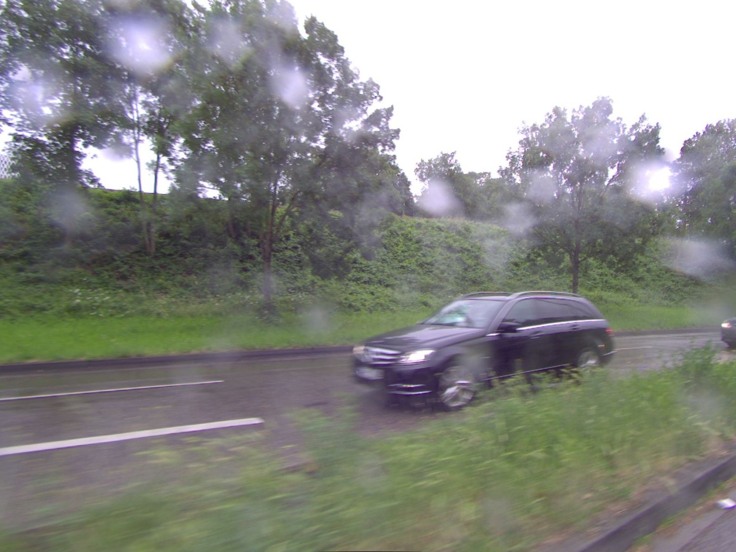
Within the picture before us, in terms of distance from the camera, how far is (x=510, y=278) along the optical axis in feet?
90.0

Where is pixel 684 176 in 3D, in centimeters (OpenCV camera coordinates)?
(2496, -749, 3544)

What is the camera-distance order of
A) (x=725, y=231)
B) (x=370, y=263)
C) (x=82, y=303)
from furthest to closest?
(x=725, y=231) → (x=370, y=263) → (x=82, y=303)

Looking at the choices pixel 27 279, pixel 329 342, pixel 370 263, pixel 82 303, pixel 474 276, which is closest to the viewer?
pixel 329 342

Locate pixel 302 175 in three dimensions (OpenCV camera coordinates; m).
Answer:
(-1.84, -2.72, 12.84)

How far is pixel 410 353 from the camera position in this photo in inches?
245

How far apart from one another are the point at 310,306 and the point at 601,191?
14432mm

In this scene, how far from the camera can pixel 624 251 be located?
2261 centimetres

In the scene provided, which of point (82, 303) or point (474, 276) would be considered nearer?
point (82, 303)

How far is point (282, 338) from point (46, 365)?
16.8ft

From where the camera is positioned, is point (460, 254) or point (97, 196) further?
point (460, 254)

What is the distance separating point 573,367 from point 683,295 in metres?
32.0

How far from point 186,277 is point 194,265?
46.5 inches

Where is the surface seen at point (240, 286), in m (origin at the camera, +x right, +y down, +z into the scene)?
(-5.82, 0.48, 20.84)

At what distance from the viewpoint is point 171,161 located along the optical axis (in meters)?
12.7

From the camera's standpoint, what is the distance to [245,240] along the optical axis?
23.1 m

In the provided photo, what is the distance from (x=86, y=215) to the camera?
21327 mm

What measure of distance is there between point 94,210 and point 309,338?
16257mm

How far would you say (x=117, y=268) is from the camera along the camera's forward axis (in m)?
18.8

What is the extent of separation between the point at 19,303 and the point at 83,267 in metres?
4.45

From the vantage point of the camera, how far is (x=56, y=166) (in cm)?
1741

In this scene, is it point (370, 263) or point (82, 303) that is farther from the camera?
point (370, 263)

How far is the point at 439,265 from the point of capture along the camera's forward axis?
2640 centimetres
